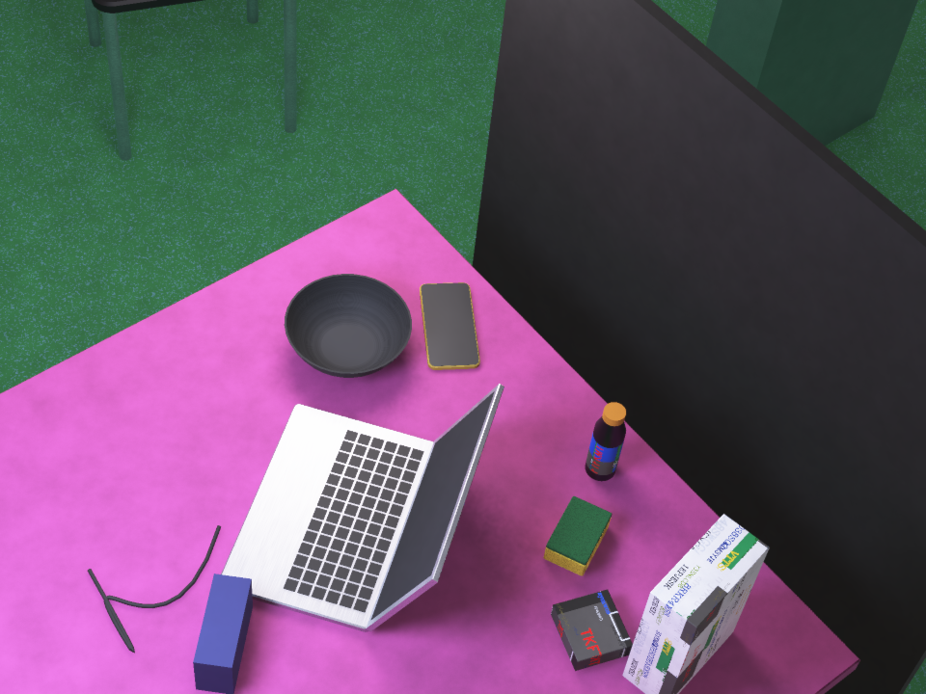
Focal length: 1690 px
Prompt: Which is farther from the spot the photo was taken from, the phone at pixel <449, 326> or the box at pixel <694, 608>? Use a full sentence.
Response: Of the two, the phone at pixel <449, 326> and the box at pixel <694, 608>, the farther is the phone.

Prompt: Need depth of the bottle at pixel <607, 442> from the camera. Use a full sentence.
Response: Along the camera's viewing axis, the bottle at pixel <607, 442> is 2.26 m out.

Prompt: How far away does the bowl at pixel <347, 325> sit from the point where this was shot? Use a full sentence.
Response: The bowl at pixel <347, 325> has a depth from the camera of 2.46 m.

Prompt: Find the distance between the spot at <605, 598> and the camera. Use a full sentence.
Response: The spot at <605, 598> lies at roughly 2.19 m from the camera.

Prompt: Estimate the distance from the camera to the spot at <328, 302>. Use a full sentence.
Response: The camera sees the spot at <328, 302> at a depth of 2.46 m.

Prompt: the depth at the spot at <340, 474>? Use a full sentence.
Response: The camera sees the spot at <340, 474> at a depth of 2.30 m.

Prompt: Tell me: the spot at <241, 247> or the spot at <478, 264>, which is nearer the camera? Use a full sentence.
Response: Of the two, the spot at <241, 247> and the spot at <478, 264>, the one nearest the camera is the spot at <478, 264>.

Prompt: How far away from the viewer does the spot at <307, 343> sit? Use a full sentence.
Response: The spot at <307, 343> has a depth from the camera of 2.43 m.

